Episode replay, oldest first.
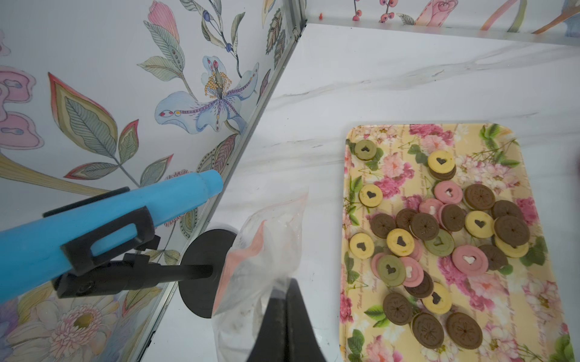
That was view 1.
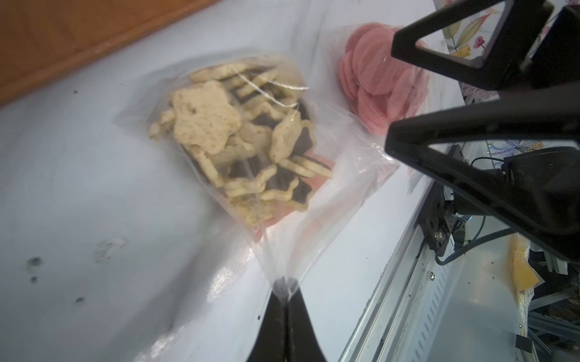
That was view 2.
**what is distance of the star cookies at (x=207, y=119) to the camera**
Around 93 mm.

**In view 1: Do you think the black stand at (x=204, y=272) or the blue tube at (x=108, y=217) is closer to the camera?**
The blue tube sits closer.

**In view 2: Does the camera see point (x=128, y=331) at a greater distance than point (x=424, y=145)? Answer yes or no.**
Yes.

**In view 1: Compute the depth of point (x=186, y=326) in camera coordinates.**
284 mm or so.

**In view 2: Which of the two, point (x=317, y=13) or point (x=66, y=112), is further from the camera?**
Point (x=317, y=13) is the more distant one.

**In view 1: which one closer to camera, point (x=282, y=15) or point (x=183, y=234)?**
Point (x=183, y=234) is in front.

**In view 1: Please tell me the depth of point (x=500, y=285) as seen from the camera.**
Roughly 225 mm.

